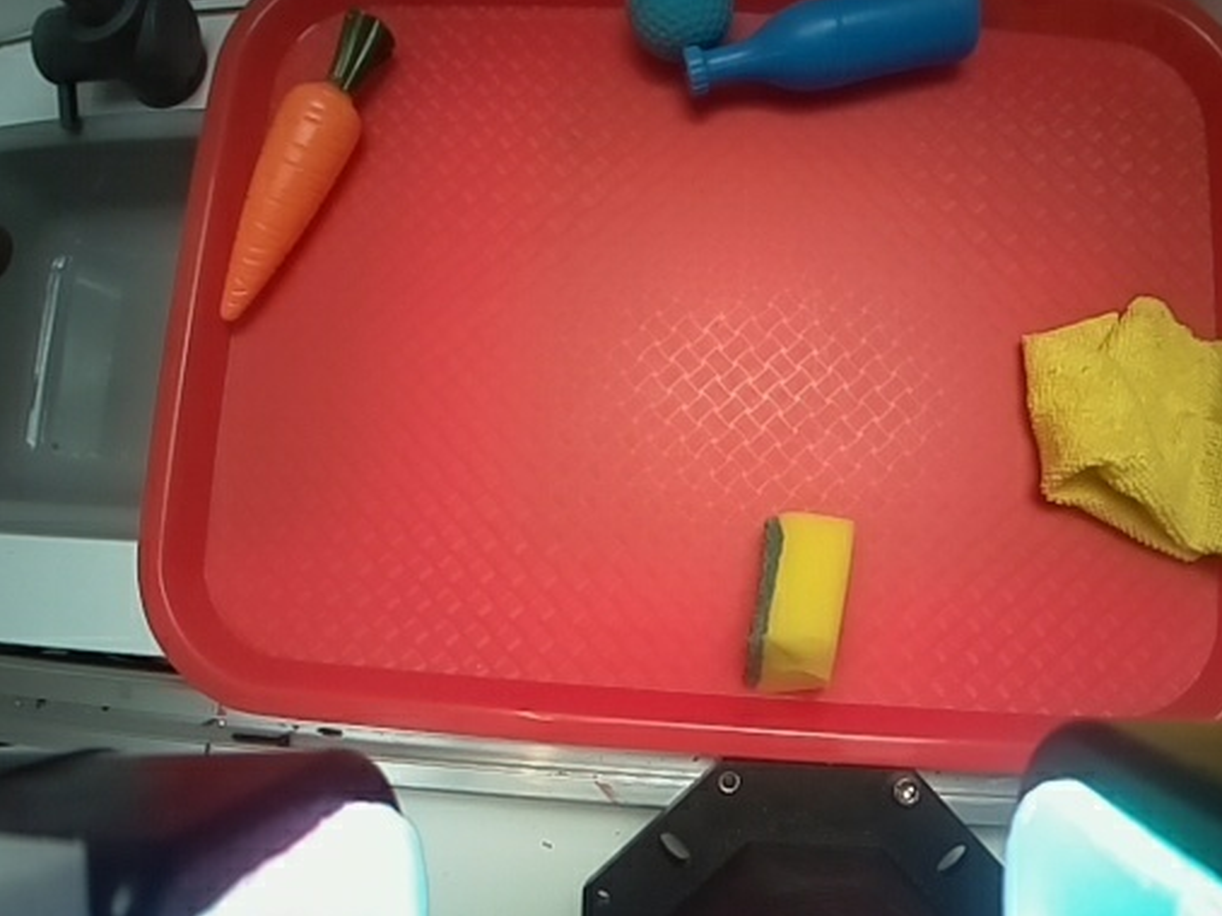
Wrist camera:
How wide must the gripper open to fit around the sponge? In millimetres, please. Roughly is fine. Don't use digits. Answer: Twenty-seven millimetres
Depth of the red tray from the viewer? In millimetres, please. Roughly is fine. Don't use digits. Answer: Three hundred three millimetres
Q: distance between the yellow cloth seen at (1191, 442) and the red tray seen at (560, 406)? In millimetres, please. Roughly is fine. Don't use digits. Answer: Two hundred thirty-six millimetres
